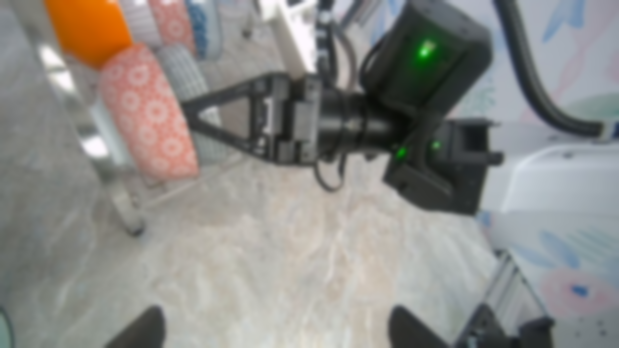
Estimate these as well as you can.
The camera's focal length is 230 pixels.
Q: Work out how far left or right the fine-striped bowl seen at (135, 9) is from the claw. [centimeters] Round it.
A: 13 left
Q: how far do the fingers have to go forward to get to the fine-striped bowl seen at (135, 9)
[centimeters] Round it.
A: 19
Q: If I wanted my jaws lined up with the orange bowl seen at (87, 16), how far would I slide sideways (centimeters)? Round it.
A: 16 left
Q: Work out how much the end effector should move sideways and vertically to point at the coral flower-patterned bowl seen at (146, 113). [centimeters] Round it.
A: 9 left, then 5 up
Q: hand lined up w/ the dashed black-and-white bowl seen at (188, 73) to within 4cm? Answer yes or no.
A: No.
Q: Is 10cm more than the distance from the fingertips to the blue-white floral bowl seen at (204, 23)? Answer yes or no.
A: No.
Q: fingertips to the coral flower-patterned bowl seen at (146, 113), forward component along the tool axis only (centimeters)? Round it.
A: 11
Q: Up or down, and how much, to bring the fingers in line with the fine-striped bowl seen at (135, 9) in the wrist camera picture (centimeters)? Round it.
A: 12 up
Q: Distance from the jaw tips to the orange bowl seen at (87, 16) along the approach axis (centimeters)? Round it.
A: 17
